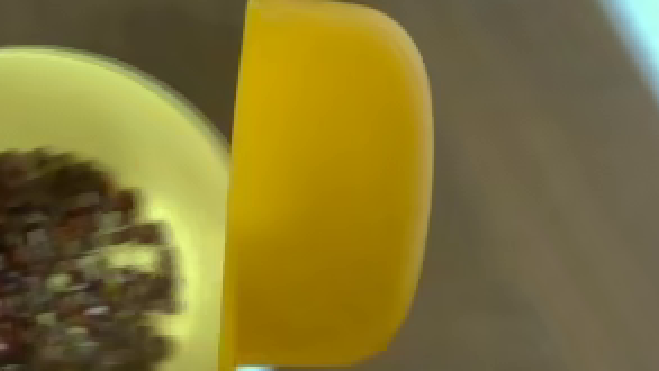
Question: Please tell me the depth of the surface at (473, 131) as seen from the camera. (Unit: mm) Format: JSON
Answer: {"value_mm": 359}

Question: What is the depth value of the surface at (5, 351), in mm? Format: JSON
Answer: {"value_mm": 202}

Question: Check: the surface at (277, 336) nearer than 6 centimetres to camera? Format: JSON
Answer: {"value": false}

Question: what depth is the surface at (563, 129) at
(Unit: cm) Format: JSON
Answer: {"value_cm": 38.1}

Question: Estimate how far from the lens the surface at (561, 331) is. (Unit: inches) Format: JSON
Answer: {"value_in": 13.4}

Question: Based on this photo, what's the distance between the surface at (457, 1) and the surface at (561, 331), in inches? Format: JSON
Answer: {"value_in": 6.7}

